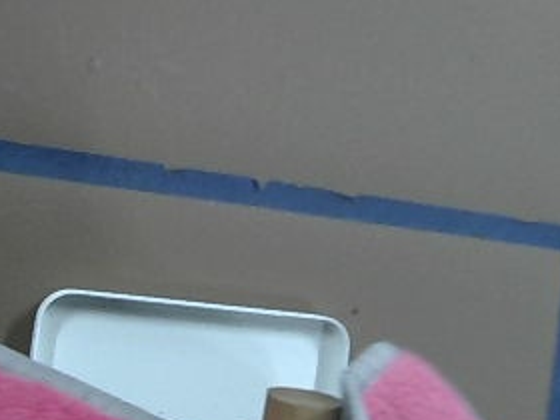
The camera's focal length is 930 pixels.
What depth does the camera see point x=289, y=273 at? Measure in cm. 32.0
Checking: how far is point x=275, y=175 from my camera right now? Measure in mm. 317
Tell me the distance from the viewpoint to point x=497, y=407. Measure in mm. 352
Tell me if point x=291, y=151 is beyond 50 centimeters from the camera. no
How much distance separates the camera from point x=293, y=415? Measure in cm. 19.2
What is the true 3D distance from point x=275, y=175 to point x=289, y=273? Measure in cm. 3.4
